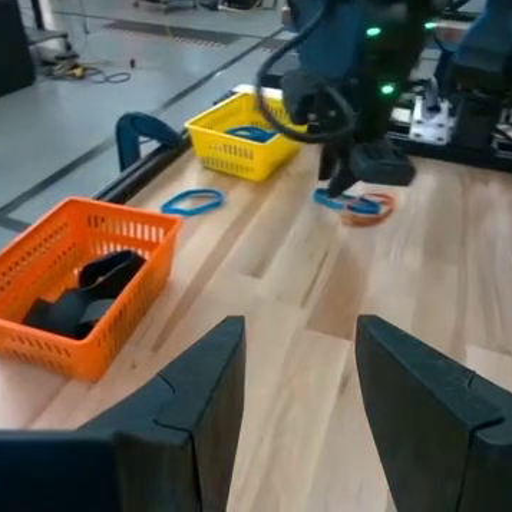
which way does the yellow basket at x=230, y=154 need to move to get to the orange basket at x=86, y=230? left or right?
left
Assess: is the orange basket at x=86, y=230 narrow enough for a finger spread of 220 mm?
yep
